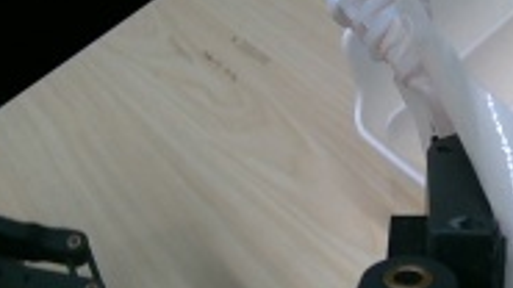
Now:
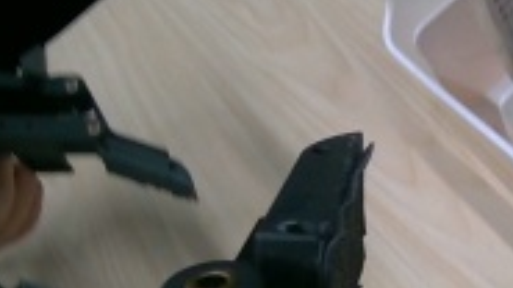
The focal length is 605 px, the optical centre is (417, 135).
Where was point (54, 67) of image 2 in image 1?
out of view
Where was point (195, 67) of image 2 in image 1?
[150, 146]
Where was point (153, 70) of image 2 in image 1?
[105, 147]
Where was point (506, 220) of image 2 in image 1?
hidden
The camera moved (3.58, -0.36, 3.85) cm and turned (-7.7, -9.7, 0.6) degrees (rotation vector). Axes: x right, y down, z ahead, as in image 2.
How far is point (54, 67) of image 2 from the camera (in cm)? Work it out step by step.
Same point in image 1: out of view, so can't triangulate
Depth by eye ≈ 46.8 cm
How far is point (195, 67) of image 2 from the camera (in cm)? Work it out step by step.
Same point in image 1: (150, 146)
Lens distortion: small
With the camera's turn undone = (150, 146) rotated by (7.7, 9.7, -0.6) degrees = (263, 68)
Parallax in x = 263 - 195 = 68 px
Pixels from centre = 263 - 417 = -154 px
Depth = (focal length * move right - pixels from centre * move ahead) / parallax = (605 * 3.58 - (-154) * 3.85) / 68 = (2165.9 - (-592.9)) / 68 = 2758.8 / 68 = 40.6 cm
